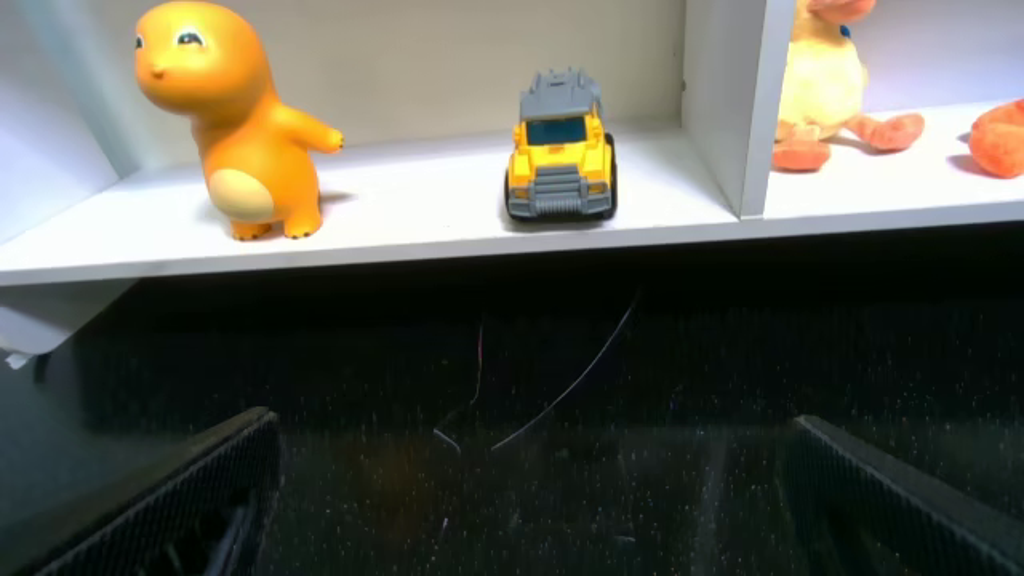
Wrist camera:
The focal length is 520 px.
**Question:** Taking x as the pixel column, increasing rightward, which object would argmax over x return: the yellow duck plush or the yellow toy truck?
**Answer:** the yellow duck plush

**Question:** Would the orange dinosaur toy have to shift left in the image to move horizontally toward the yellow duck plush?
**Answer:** no

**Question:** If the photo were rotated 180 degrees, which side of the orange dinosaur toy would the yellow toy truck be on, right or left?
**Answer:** left

